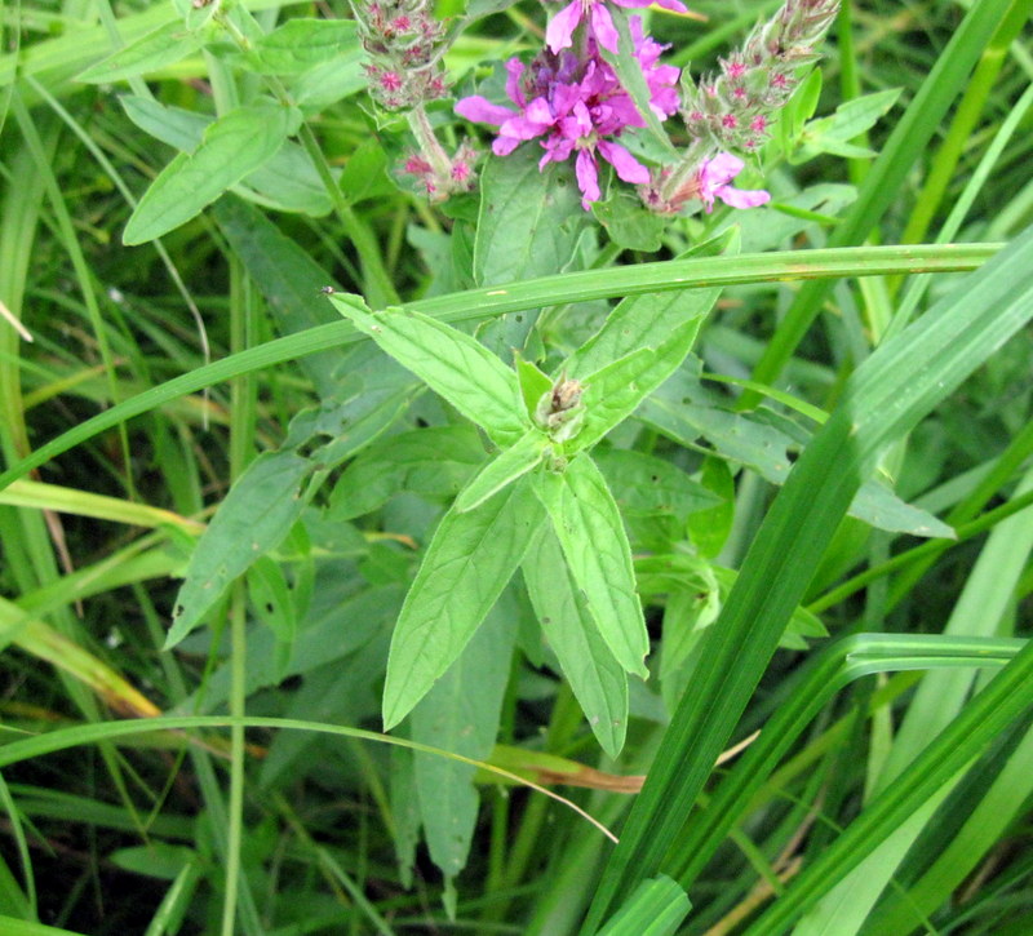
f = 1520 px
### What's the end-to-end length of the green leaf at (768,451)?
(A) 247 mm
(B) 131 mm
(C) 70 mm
(C) 70 mm

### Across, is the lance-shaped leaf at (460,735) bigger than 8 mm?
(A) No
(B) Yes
(B) Yes

